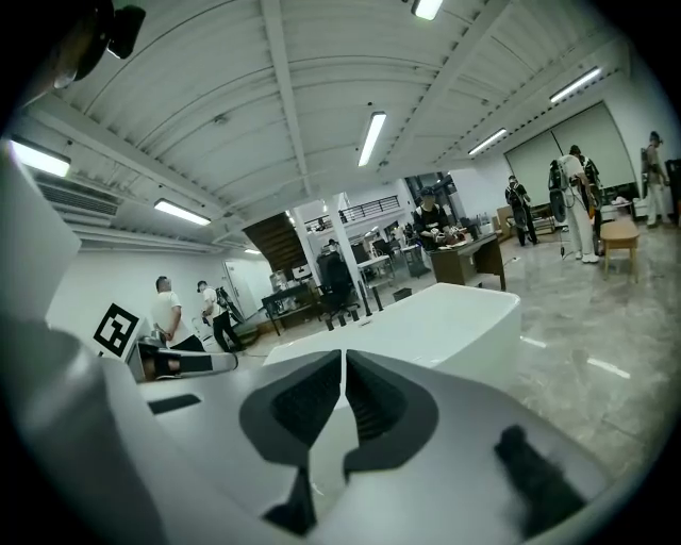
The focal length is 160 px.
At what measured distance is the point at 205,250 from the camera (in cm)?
355.6

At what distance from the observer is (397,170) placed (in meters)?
3.801

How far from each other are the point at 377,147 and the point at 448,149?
2.303m

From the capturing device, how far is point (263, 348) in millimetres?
2782

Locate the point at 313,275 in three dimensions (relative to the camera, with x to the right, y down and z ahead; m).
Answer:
(-0.760, 0.067, 3.976)

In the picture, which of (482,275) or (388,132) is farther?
(388,132)

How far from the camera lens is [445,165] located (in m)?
3.843

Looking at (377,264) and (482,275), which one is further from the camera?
(377,264)

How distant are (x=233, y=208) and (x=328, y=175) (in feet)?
7.271

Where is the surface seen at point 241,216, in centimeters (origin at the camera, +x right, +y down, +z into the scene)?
(-240.1, -131.0, 327.3)

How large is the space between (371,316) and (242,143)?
257.3 cm

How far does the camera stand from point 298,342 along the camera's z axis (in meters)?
1.155

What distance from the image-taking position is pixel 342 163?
9.727ft

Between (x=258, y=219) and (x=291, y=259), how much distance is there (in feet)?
6.686

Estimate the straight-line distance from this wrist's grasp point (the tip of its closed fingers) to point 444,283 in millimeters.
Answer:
1419

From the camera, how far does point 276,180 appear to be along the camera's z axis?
9.057 feet

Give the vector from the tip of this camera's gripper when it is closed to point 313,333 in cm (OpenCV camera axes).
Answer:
(-54.5, 106.5, 268.7)

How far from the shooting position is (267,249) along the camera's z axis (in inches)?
188.97

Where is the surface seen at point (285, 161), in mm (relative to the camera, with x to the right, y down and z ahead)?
(-982, -1888, 2317)

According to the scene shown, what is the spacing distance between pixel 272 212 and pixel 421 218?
3213mm

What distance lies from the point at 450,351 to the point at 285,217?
4648 mm

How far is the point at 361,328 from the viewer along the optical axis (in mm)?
1069

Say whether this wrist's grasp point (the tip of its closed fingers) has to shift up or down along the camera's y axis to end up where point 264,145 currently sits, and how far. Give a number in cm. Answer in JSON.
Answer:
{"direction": "up", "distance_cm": 184.5}

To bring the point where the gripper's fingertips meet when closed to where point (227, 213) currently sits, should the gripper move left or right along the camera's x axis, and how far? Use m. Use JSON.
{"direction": "left", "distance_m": 2.115}

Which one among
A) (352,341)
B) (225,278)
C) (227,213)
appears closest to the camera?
(352,341)

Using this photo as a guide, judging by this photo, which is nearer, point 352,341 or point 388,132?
point 352,341

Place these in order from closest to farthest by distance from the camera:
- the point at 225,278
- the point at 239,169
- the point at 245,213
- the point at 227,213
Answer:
the point at 239,169
the point at 227,213
the point at 245,213
the point at 225,278
